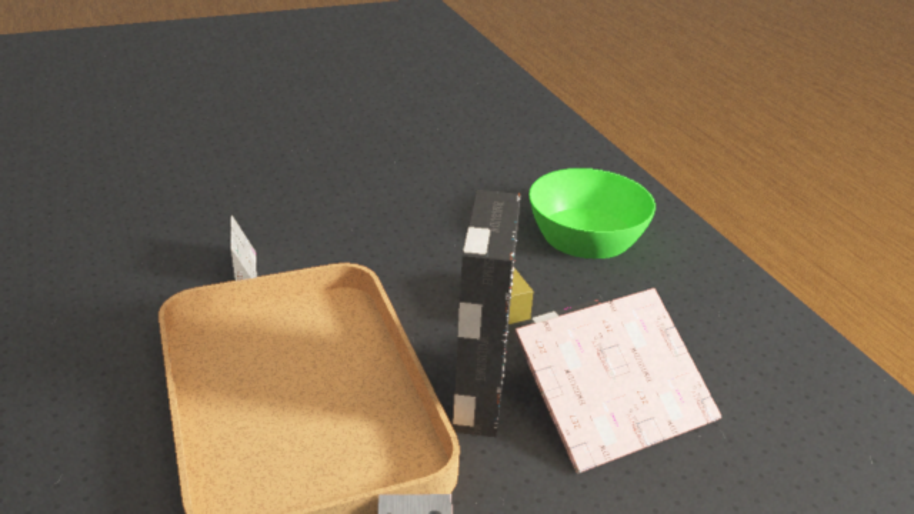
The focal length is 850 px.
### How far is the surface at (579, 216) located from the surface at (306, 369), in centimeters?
42.6cm

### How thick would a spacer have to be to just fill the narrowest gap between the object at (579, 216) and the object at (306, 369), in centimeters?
21.5cm

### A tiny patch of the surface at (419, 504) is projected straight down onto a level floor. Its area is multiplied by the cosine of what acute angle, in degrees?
0 deg

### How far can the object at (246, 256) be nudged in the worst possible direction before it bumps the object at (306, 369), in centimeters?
3.0cm

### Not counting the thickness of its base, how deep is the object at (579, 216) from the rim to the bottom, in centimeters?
4.7cm

